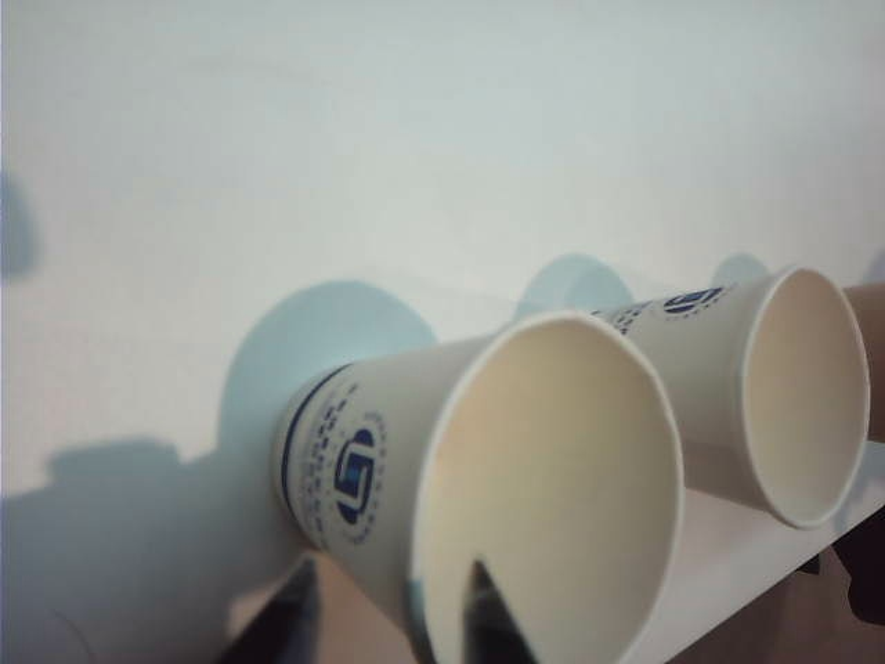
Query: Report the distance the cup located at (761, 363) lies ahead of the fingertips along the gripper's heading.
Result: 12.1 centimetres
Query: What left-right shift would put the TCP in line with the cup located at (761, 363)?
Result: 11.3 centimetres right
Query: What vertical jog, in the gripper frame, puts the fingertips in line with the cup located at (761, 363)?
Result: 3.4 centimetres down
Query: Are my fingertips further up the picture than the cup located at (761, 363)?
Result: no
